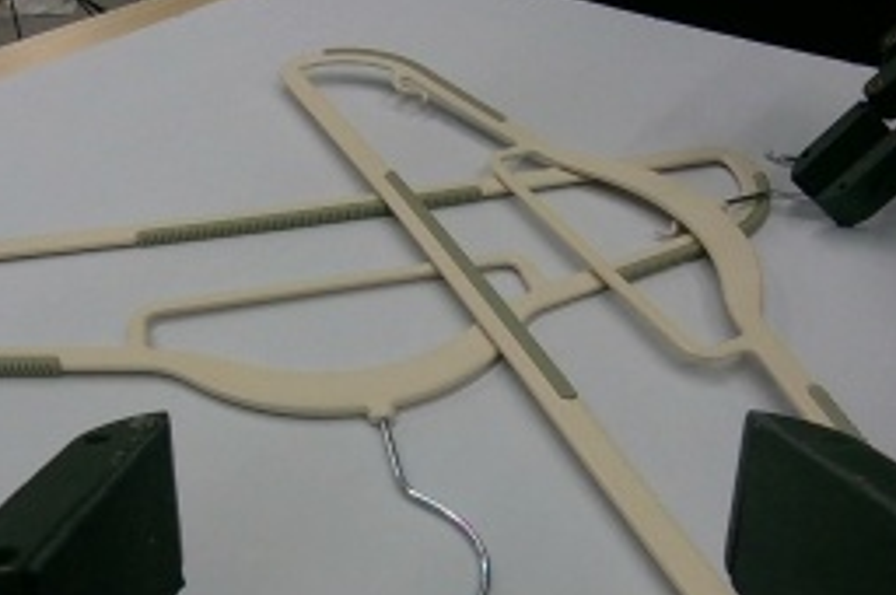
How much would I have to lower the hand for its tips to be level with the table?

I'd estimate 0.096 m.

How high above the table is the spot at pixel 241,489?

It's 0.000 m up.

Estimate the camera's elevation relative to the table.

It's 0.183 m up.

